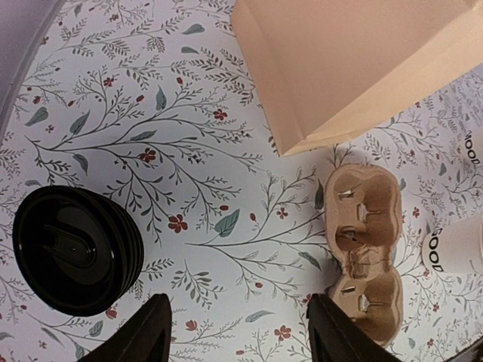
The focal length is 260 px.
Operator: If the camera were centred on the black lid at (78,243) and should pan to centre the white cup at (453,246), which pan direction would be an error, right or left?
Robot: left
Operator: Seen from the wrist camera, if the arm fetches the cardboard cup carrier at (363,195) and brings it back to the gripper's starting point, is the trip back a move to the left?
Robot: yes
Operator: Would pushing the white cup away from the cardboard cup carrier send it rightward in this image?
Robot: yes
Operator: If you had to nudge the black lid into the gripper's reach, which direction, right or left, in the camera frame would you nudge it?
Robot: right
Operator: If the white cup and the black lid were slid sideways until both sat on one line of sight from the camera, which would be hidden behind the other, the black lid or the white cup?
Robot: the white cup
